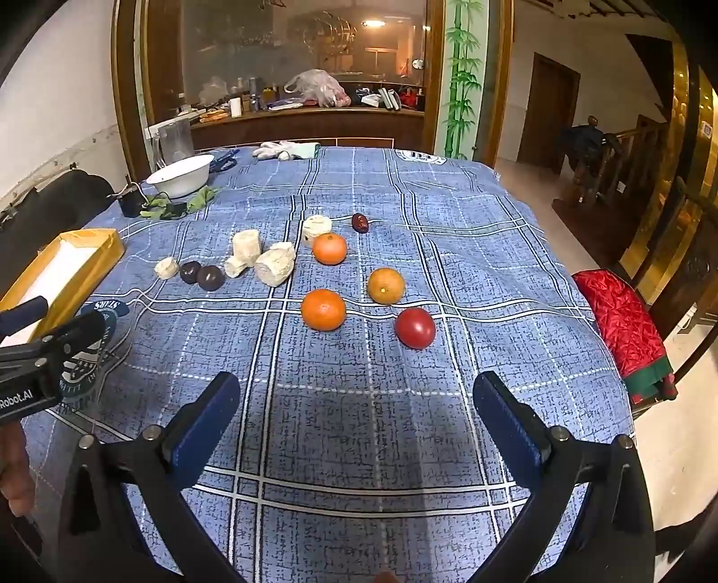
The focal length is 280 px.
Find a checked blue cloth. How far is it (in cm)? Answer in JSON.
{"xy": [404, 425], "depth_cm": 16.3}
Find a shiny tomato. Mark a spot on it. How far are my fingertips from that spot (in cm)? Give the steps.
Where the fingertips would meet: pixel (357, 372), depth ≈ 12.9 cm
Shiny tomato: pixel (414, 328), depth ≈ 20.0 cm
Ahead = object depth - fingertip depth = 20.0 - 12.9 = 7.1 cm
Right of the fingertips ≈ 4.3 cm
Down from the fingertips ≈ -1.3 cm
Straight-line distance = √(ahead² + right² + down²) = √(7.1² + 4.3² + (-1.3)²) = 8.4 cm
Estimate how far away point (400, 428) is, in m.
0.16
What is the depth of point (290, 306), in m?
0.24
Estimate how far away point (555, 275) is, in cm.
26.3
